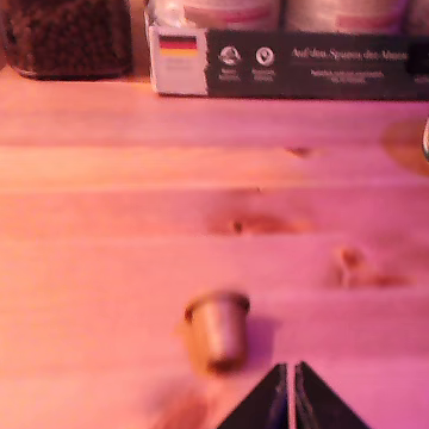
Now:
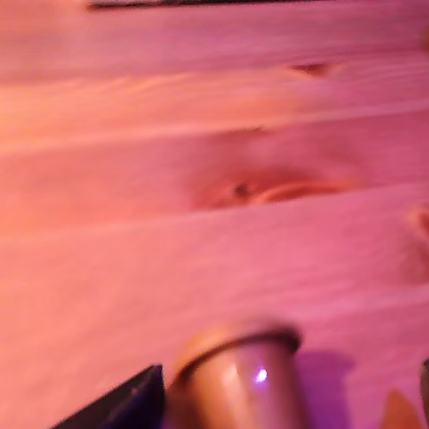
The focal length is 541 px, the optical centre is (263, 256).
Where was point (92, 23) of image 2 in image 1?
[160, 106]
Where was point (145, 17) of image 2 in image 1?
[196, 104]
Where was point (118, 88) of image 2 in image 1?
[172, 154]
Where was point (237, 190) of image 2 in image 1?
[236, 225]
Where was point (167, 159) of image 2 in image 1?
[197, 202]
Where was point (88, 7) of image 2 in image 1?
[158, 94]
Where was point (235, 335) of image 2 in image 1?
[215, 294]
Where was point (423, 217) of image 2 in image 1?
[345, 253]
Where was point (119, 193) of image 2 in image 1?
[166, 220]
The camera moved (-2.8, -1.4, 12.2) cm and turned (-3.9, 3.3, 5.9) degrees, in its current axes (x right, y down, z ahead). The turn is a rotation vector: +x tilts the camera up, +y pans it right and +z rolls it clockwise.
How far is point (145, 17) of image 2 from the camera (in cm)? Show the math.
Match in image 1: (196, 104)
Lens distortion: small
With the camera's turn undone = (196, 104) rotated by (3.9, -3.3, -5.9) degrees = (145, 71)
Disparity in y = 71 − 17 = 54 px
Pixels from centre = 71 − 256 = -185 px
Depth = (focal length × move down − pixels from centre × move ahead) ÷ disparity = (541 × (-1.4) − (-185) × 12.2) ÷ 54 = (-757.4 − (-2257)) ÷ 54 = 1499.6 ÷ 54 = 27.8 cm
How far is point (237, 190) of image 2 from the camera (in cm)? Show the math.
Match in image 1: (236, 225)
Lens distortion: small
With the camera's turn undone = (236, 225) rotated by (3.9, -3.3, -5.9) degrees = (199, 192)
Disparity in x = 199 − 237 = -38 px
Pixels from centre = 199 − 263 = -64 px
Depth = (focal length × move right − pixels from centre × move ahead) ÷ disparity = (541 × (-2.8) − (-64) × 12.2) ÷ (-38) = (-1514.8 − (-780.8)) ÷ (-38) = -734 ÷ (-38) = 19.3 cm
